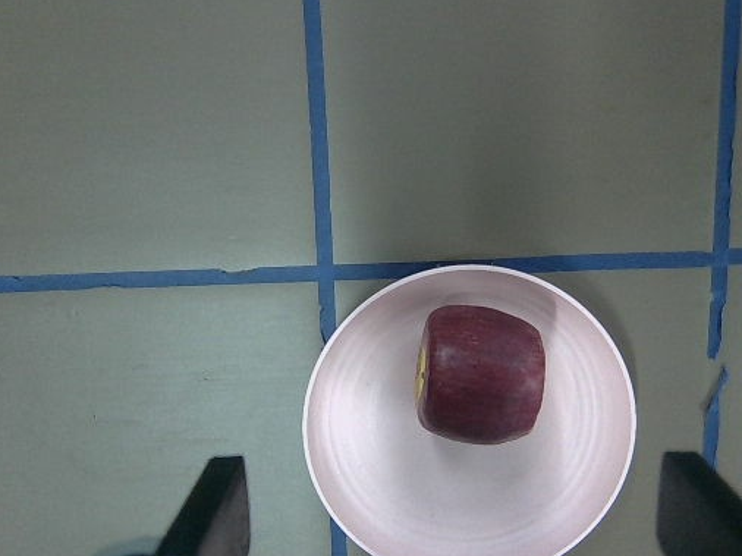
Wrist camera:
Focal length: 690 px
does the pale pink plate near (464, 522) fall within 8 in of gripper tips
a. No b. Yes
a
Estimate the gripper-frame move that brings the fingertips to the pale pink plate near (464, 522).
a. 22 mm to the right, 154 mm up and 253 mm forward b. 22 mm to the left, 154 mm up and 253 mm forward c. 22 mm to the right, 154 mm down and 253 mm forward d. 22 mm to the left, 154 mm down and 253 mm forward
c
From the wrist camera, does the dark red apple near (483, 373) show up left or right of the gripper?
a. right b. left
a
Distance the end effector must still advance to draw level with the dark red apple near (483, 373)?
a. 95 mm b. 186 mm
b
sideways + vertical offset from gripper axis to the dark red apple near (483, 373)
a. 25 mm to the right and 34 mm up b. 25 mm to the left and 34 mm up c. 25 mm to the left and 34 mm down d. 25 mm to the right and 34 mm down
d
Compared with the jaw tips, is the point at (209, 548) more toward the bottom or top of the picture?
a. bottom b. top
a
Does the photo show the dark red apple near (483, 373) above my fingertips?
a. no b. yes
b
